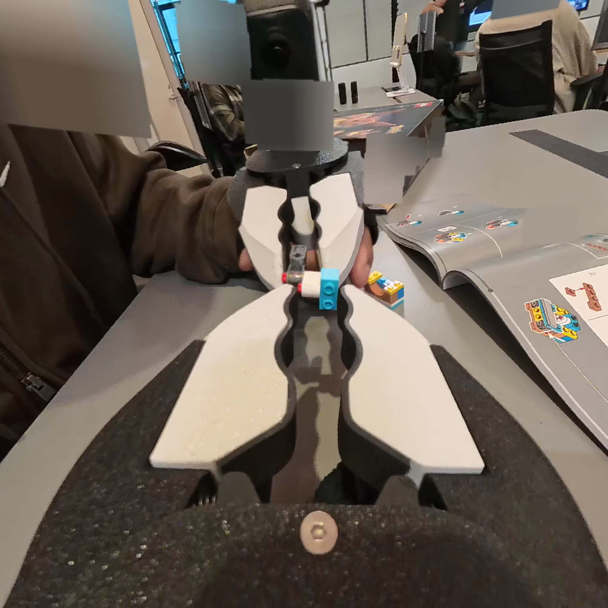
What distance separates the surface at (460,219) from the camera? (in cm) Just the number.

34.9

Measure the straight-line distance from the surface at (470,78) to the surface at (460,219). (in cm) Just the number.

438.7

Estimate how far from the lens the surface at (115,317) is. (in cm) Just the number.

35.0

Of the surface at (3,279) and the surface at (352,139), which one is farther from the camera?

surface at (352,139)

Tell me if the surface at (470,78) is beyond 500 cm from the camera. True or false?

false

